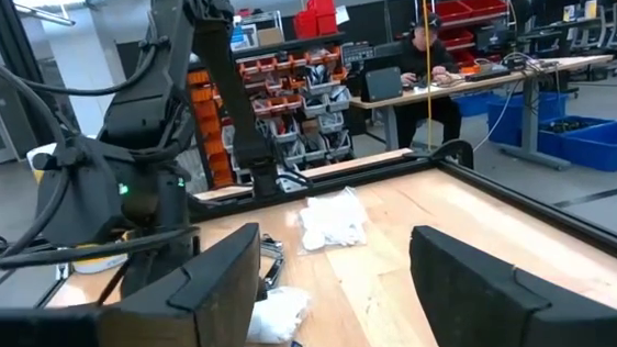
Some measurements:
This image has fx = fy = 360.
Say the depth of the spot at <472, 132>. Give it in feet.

Approximately 11.9 feet

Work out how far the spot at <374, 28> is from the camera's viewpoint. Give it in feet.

Approximately 16.4 feet

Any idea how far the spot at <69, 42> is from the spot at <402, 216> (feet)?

Approximately 18.7 feet

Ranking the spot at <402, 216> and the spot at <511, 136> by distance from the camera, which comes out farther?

The spot at <511, 136>

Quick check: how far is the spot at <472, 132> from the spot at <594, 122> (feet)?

Approximately 3.2 feet

